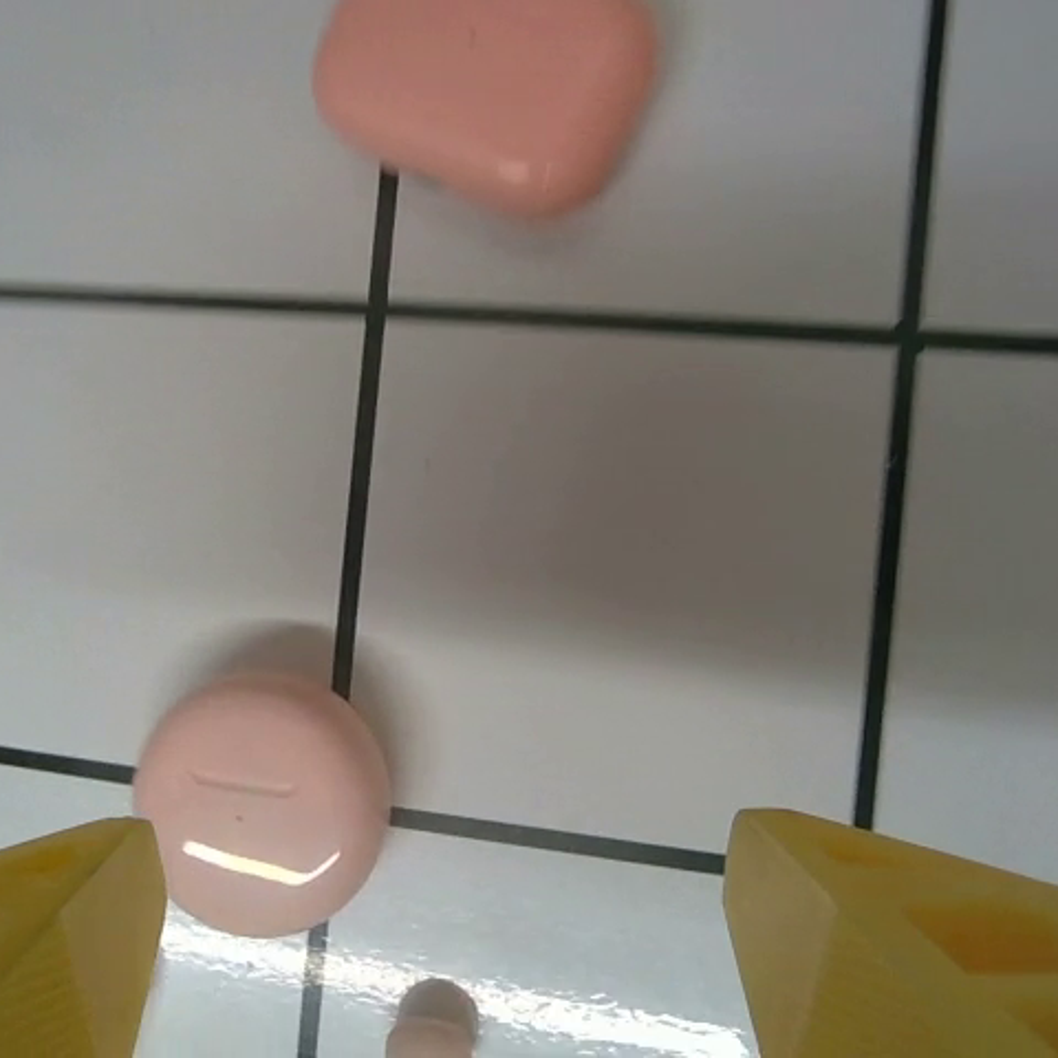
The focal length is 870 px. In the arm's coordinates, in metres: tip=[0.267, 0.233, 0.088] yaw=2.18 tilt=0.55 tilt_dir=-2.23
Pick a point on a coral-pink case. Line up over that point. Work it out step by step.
Coral-pink case: pixel (508, 100)
Going straight down, the gripper lands at: (511, 739)
Gap right in the picture ≈ 0.005 m
Gap up in the picture ≈ 0.114 m
Picture right, in the arm's axes = (cos(yaw), sin(yaw)) = (cos(2.18), sin(2.18)) = (-0.572, 0.820)
Picture up, in the arm's axes = (-sin(yaw), cos(yaw)) = (-0.820, -0.572)
Move = gap right × picture right + gap up × picture up = 0.005 × (-0.572, 0.820) + 0.114 × (-0.820, -0.572) = (-0.096, -0.061) m
Target = tip + move = (0.267, 0.233) + (-0.096, -0.061) = (0.171, 0.172) m
Length of the move = √((-0.096)² + (-0.061)²) = 0.114 m
Lined up before the move (within 0.02 m)? 0.114 ≥ 0.02, so no
